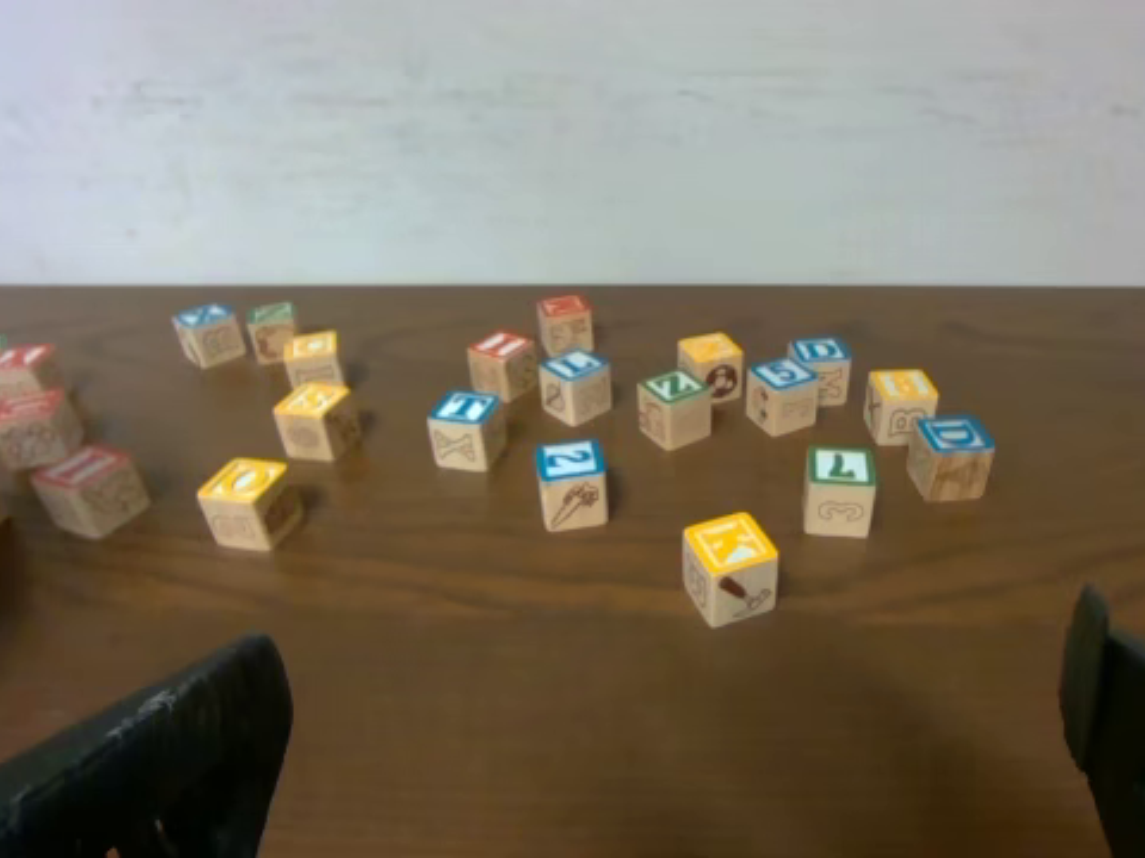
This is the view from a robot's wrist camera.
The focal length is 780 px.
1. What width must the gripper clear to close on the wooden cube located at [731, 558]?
1.5 inches
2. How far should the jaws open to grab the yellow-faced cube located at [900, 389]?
1.5 inches
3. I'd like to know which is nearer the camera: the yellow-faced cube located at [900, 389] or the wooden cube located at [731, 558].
the wooden cube
